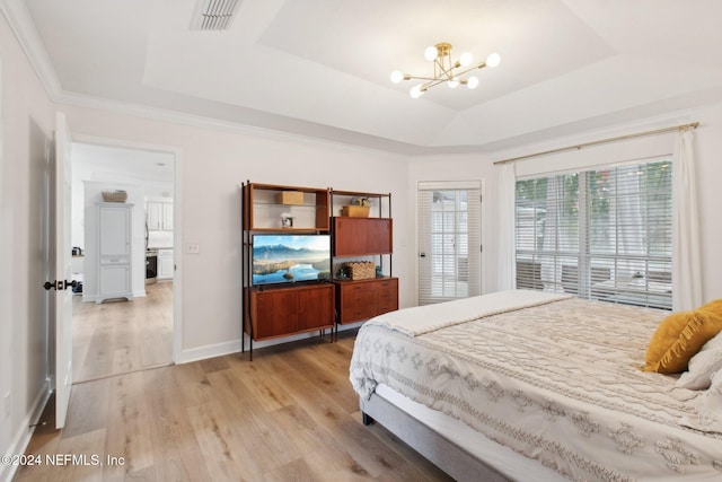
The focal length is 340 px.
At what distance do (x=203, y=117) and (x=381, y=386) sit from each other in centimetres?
311

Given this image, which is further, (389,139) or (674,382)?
(389,139)

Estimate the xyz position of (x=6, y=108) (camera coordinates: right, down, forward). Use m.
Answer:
(-1.86, -0.69, 1.78)

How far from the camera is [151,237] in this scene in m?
8.85

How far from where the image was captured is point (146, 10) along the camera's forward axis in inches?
79.7

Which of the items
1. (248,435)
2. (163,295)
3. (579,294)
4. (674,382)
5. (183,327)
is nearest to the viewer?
(674,382)

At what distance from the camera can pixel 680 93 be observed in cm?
299

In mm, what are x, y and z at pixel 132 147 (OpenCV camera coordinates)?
(-2147, -880, 3176)

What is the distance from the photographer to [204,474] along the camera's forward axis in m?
1.82

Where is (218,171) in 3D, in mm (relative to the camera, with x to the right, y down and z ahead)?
(-1525, -748, 3611)

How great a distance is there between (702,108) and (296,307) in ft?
14.5

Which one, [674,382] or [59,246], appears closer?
[674,382]

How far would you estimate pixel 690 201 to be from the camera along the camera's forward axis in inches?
126

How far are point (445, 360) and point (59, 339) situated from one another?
8.10 feet

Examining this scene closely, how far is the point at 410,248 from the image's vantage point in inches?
205

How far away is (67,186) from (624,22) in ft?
13.9

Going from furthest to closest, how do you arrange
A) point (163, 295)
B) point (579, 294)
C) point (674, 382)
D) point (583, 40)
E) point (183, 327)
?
point (163, 295)
point (579, 294)
point (183, 327)
point (583, 40)
point (674, 382)

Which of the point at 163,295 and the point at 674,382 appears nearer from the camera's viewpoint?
the point at 674,382

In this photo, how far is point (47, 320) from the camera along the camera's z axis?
2734 mm

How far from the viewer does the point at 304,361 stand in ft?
11.2

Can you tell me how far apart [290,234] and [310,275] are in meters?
0.54

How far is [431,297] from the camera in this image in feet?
17.0

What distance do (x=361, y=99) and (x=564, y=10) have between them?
1.85 m
